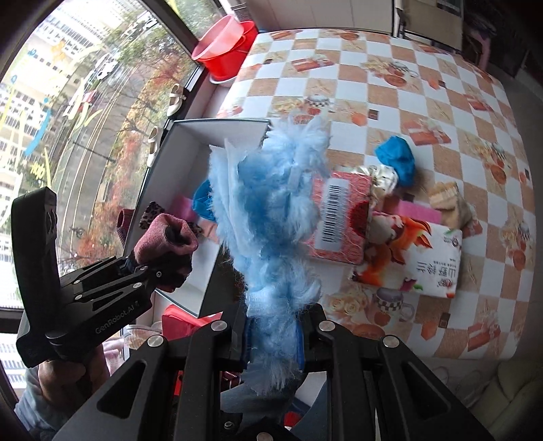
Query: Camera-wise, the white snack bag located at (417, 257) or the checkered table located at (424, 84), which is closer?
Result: The white snack bag.
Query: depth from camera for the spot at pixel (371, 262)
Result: 23 cm.
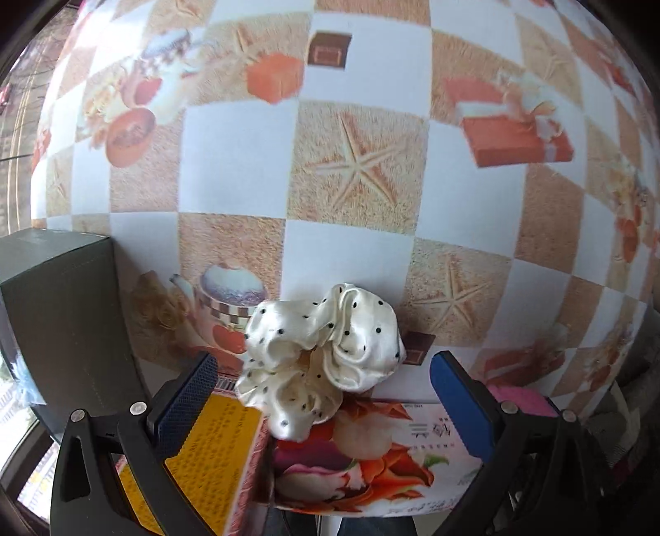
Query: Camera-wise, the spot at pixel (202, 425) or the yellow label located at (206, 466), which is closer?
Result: The yellow label located at (206, 466).
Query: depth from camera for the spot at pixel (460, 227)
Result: 12 cm.
